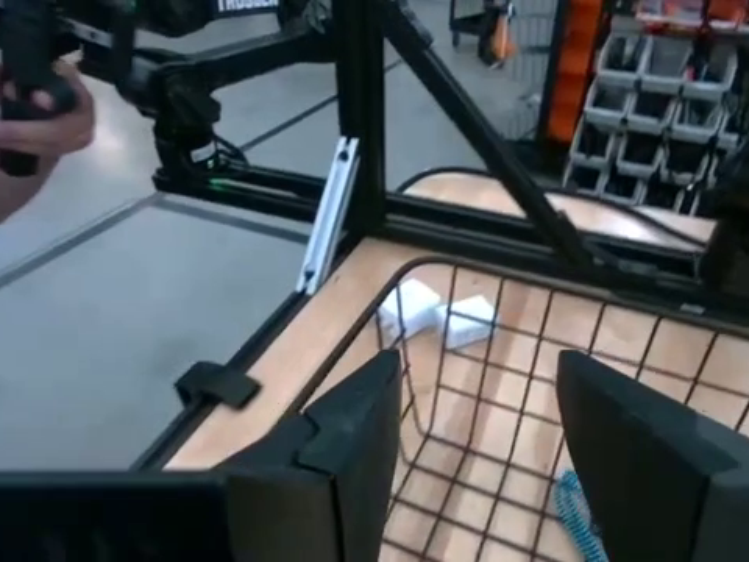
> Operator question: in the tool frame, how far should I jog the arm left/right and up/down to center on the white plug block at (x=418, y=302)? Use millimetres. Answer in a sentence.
Aligning the claw with the white plug block at (x=418, y=302) in the gripper's own frame takes 18 mm left and 113 mm down.
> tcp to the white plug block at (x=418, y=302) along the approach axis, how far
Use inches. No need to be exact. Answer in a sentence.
For the fingertips to be even with the white plug block at (x=418, y=302), the arm must advance 12 in.
